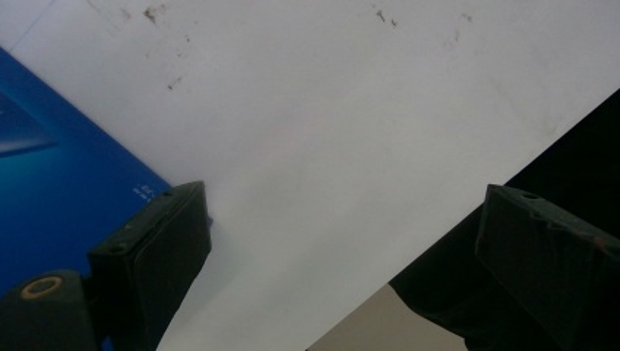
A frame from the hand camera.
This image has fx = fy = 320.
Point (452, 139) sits 9.3 inches from the camera.
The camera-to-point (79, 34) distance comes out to 7.5 inches.
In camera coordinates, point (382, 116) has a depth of 8.9 inches.
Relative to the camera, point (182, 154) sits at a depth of 8.6 inches.
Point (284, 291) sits 10.2 inches from the camera.
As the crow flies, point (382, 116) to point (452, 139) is 2.3 inches.
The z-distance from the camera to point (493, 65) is 8.8 inches.
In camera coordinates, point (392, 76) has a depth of 8.6 inches.
